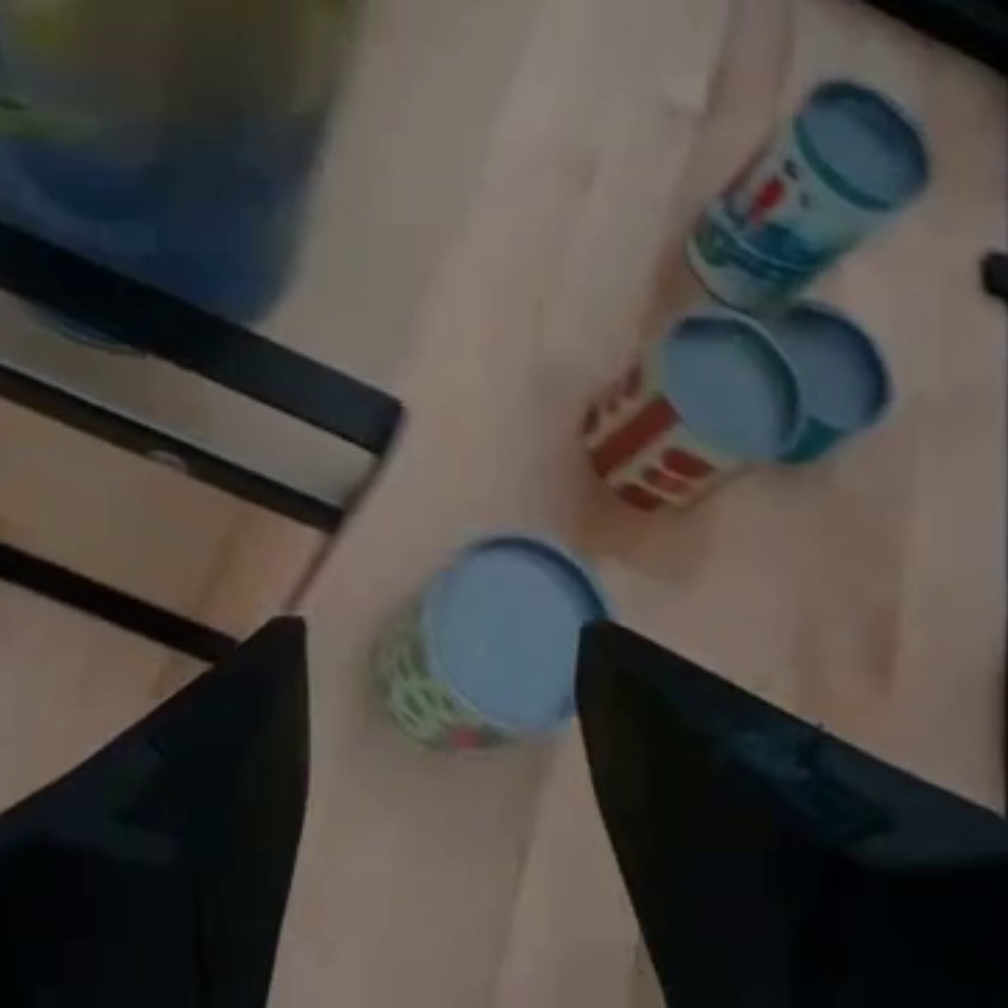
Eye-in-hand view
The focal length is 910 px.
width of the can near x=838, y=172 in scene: 56 mm
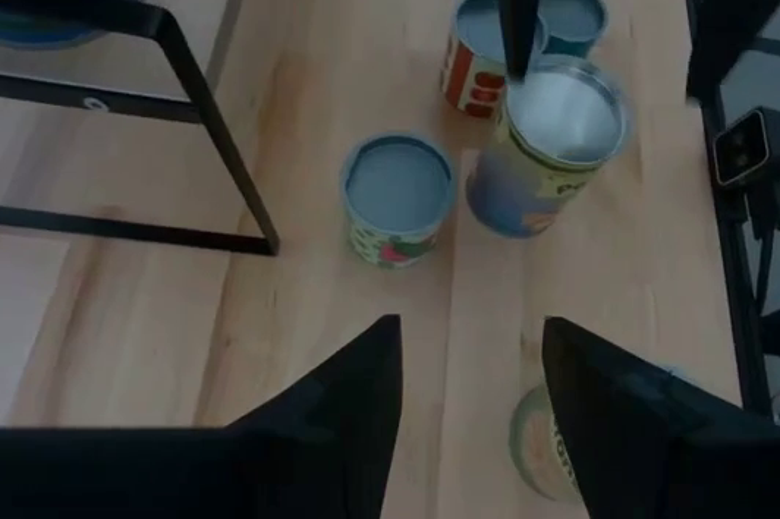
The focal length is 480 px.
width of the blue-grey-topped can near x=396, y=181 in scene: 60 mm
